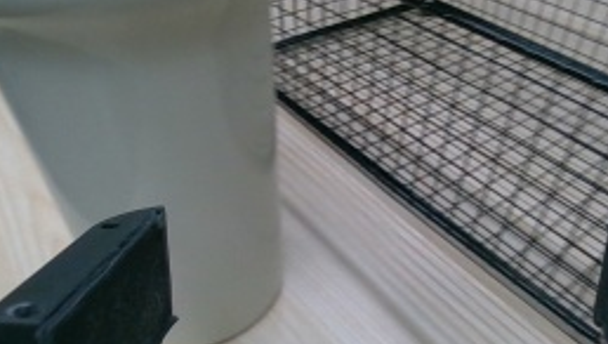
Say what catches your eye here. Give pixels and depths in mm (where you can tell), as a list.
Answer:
- basket (564, 133)
- tumbler (152, 111): 133 mm

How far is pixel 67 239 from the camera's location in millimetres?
252

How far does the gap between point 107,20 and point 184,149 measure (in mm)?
42

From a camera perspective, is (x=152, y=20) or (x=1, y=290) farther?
(x=1, y=290)

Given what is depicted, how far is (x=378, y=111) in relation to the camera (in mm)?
335

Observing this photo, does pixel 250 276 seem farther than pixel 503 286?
No

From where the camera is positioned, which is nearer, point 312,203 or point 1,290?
point 1,290

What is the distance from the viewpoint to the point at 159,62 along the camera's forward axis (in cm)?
12.6

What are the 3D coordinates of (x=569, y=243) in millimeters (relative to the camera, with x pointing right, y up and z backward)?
(127, -34, -236)

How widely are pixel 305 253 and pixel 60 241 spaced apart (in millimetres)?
118

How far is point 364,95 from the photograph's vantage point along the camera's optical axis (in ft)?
1.157

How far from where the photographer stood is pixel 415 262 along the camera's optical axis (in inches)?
9.31

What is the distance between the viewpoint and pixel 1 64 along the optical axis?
12.7cm

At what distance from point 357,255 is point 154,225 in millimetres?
163

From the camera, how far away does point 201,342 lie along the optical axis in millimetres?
198

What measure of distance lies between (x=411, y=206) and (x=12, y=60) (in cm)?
19.0

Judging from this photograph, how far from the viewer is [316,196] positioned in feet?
0.895

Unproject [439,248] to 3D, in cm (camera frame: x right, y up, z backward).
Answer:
(6.6, -3.7, -24.3)
